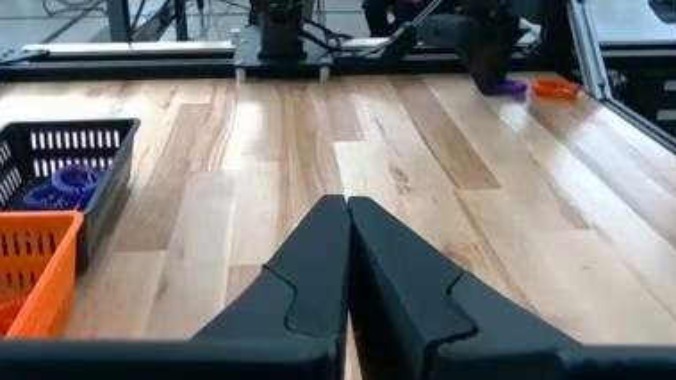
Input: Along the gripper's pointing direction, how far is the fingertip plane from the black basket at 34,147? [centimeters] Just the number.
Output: 35.4
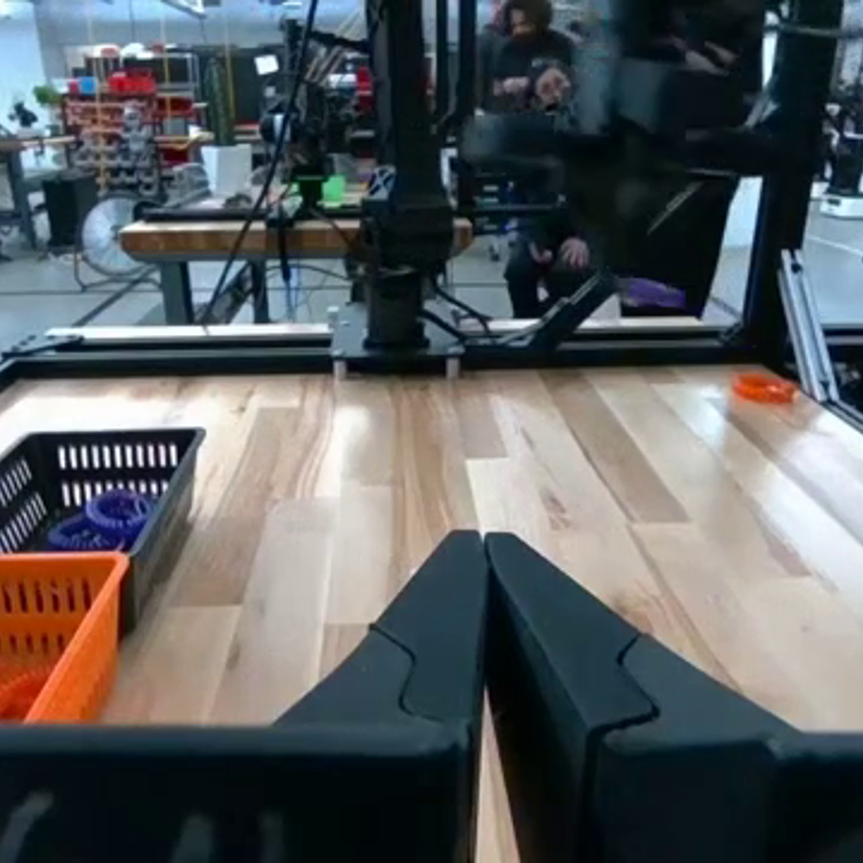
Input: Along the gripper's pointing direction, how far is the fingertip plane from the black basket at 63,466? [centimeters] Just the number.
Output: 35.4
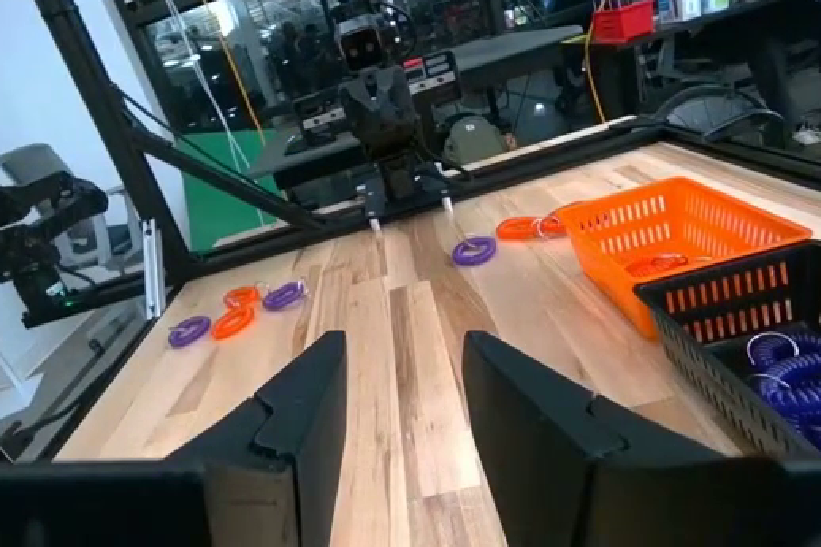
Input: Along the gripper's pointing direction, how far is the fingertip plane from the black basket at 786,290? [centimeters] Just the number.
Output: 19.1
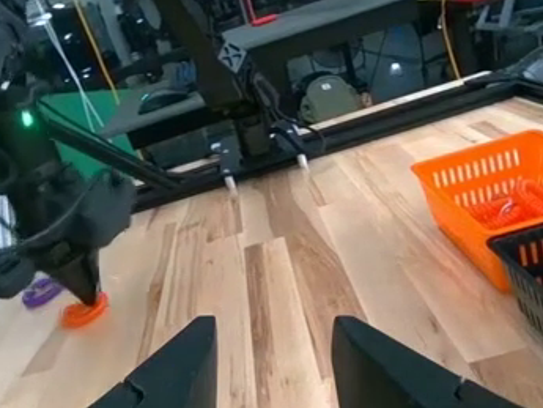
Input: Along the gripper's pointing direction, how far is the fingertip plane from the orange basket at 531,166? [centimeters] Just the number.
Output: 34.0
